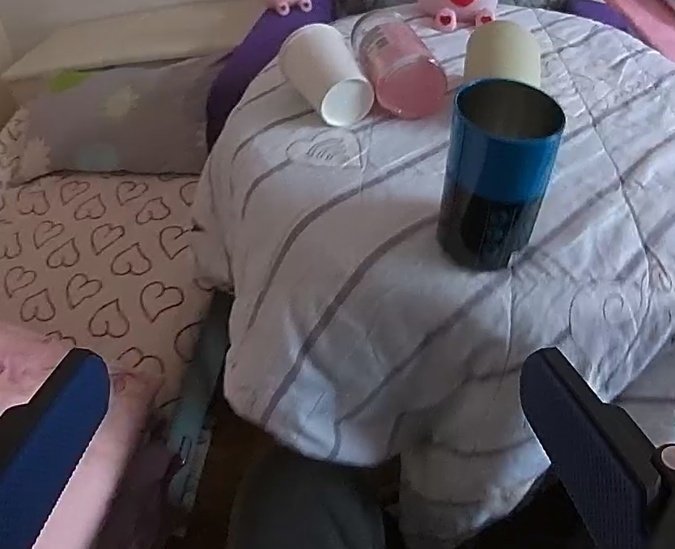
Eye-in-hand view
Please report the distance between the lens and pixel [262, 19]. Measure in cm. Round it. 103
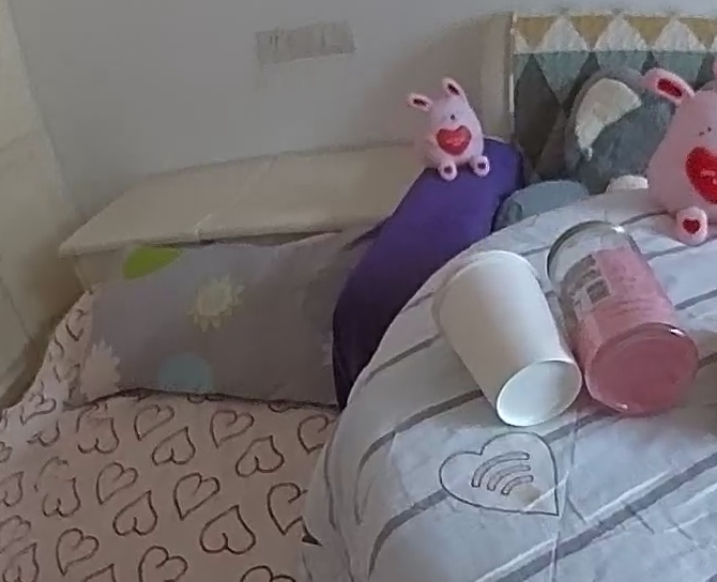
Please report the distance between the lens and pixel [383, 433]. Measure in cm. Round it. 39
